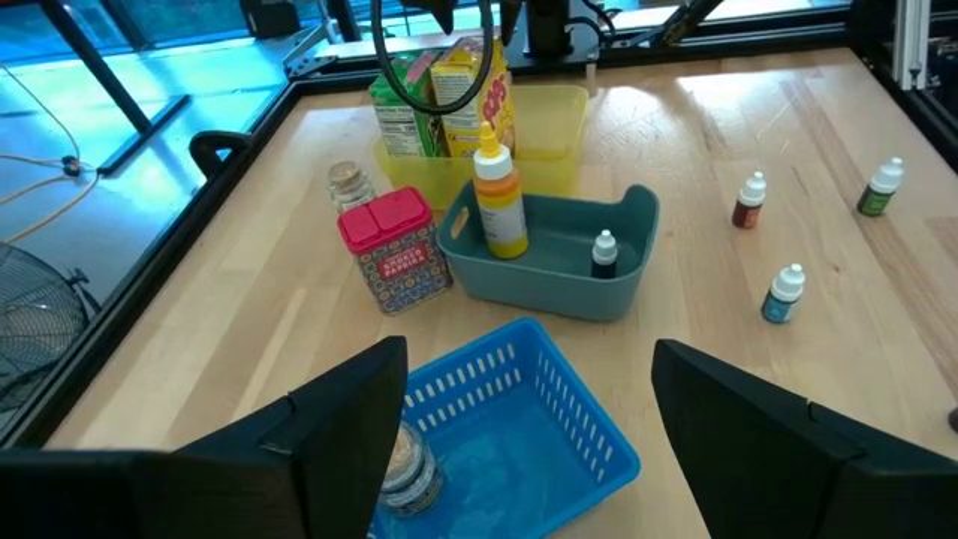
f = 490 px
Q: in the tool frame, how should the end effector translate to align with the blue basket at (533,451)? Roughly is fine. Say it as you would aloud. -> one inch right and six inches down
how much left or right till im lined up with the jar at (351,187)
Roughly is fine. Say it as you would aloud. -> five inches left
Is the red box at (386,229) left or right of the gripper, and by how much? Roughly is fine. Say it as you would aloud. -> three inches left
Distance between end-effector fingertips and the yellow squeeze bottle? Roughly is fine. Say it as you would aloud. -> ten inches
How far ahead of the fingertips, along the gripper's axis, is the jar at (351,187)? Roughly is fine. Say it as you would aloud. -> fourteen inches
